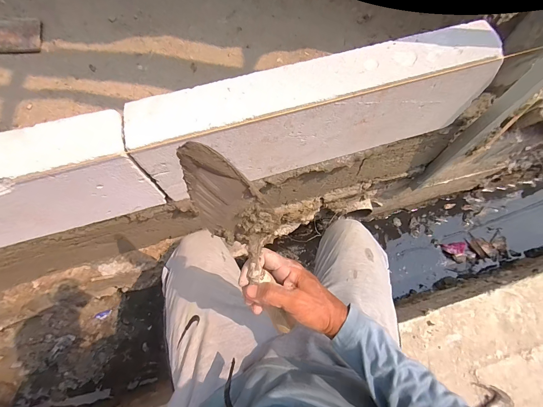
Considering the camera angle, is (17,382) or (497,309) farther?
(17,382)

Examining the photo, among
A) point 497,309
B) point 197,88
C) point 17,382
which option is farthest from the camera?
point 17,382

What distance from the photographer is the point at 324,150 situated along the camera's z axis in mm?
534

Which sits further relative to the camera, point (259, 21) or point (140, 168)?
point (259, 21)

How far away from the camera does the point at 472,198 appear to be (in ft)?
4.376

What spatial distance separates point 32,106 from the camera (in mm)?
644

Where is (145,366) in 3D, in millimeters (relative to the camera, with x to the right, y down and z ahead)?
(-475, 615, 1062)

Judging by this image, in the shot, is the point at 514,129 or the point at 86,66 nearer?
the point at 86,66

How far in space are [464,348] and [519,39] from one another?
72.9 cm

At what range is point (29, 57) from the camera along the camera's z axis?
69.8 cm

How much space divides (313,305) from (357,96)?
0.970 feet

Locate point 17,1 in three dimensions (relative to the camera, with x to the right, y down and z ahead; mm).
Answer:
(-706, -561, 781)

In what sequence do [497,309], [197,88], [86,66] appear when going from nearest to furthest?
[197,88]
[86,66]
[497,309]

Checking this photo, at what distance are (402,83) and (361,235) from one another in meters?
0.356

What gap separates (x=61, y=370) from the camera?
1.062 metres

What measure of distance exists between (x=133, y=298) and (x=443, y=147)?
3.931 feet

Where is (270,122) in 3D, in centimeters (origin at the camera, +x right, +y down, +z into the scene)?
(-0.1, -11.6, 40.2)

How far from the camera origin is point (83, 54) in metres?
0.706

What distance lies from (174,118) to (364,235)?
498 millimetres

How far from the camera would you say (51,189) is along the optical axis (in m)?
0.404

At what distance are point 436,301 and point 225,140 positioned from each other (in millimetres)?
830

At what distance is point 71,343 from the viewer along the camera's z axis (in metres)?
1.088

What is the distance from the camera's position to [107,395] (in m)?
1.032
